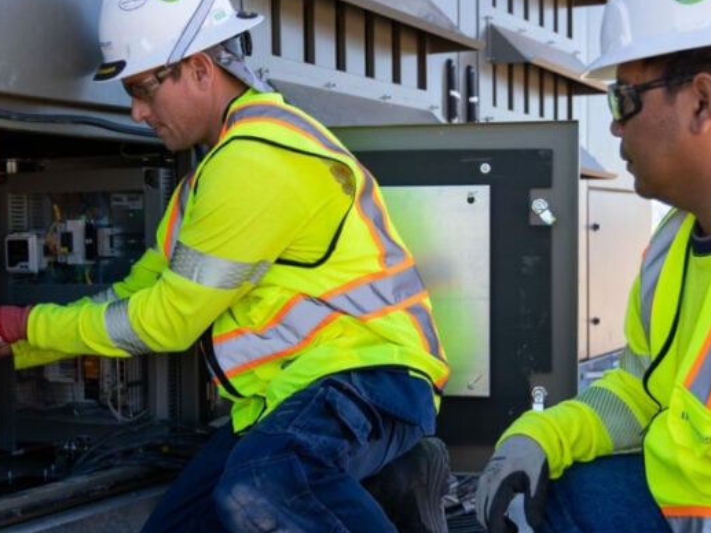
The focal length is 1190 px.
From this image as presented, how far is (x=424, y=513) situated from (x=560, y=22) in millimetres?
4257

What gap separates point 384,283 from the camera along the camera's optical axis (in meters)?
2.68

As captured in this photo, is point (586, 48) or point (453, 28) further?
point (586, 48)

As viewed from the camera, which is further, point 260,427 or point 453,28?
point 453,28

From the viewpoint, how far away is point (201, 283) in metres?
2.54

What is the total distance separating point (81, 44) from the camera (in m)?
2.73

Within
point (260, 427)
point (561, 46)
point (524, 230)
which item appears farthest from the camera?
point (561, 46)

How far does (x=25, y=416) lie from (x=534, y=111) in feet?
11.2

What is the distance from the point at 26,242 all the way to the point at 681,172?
202 cm

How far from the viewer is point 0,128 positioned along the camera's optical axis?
2.67 metres

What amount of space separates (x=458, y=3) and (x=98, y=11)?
247cm

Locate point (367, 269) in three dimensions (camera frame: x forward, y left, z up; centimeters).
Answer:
(268, -3, -1)

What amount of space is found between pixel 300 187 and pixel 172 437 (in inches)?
35.2

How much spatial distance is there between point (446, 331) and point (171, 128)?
0.96 m

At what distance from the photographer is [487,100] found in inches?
210

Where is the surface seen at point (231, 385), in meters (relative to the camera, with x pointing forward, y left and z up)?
(2.73, 0.28, -0.27)

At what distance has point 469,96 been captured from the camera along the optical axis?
5.11 metres

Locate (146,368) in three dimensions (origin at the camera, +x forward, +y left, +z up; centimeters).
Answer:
(328, 58, -28)

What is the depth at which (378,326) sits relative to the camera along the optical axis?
2629mm

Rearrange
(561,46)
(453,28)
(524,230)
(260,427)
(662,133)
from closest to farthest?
(662,133) < (260,427) < (524,230) < (453,28) < (561,46)

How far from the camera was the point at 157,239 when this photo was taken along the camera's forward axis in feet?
9.75

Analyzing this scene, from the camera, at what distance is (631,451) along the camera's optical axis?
6.89 feet

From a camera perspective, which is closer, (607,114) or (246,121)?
(246,121)
